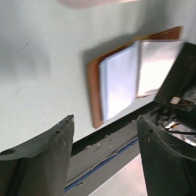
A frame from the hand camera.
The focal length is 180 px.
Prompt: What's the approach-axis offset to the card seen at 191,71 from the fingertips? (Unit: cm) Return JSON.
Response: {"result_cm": 7.9}

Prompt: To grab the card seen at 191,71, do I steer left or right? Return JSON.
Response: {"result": "right"}

